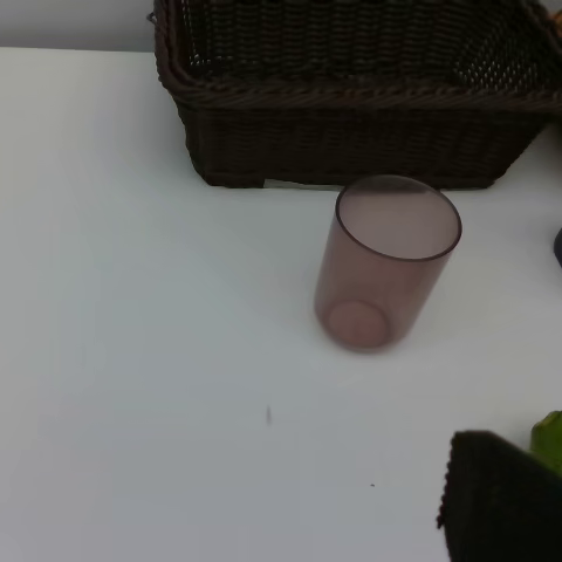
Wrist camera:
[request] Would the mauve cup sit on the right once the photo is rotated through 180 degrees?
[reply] No.
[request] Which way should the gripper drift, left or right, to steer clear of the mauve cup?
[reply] Left.
